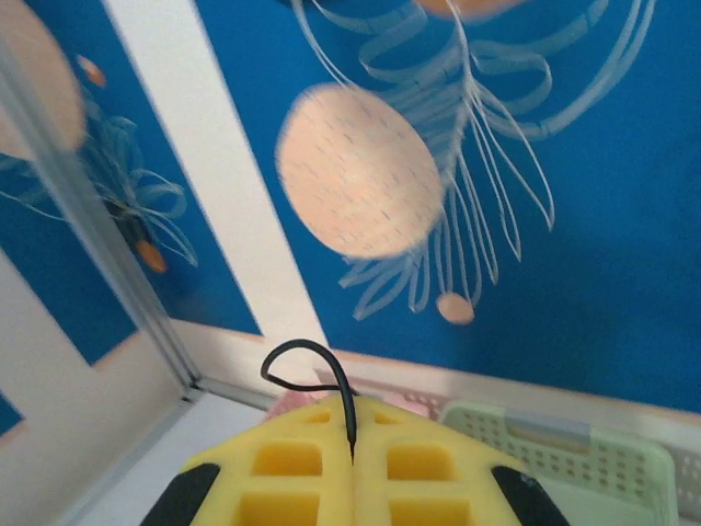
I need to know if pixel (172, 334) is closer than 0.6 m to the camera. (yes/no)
no
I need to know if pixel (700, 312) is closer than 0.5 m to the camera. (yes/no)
yes
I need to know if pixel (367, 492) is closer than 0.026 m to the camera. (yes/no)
no
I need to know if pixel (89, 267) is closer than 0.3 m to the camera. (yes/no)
no
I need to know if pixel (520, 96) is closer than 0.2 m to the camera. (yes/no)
no
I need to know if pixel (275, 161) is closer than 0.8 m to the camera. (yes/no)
yes
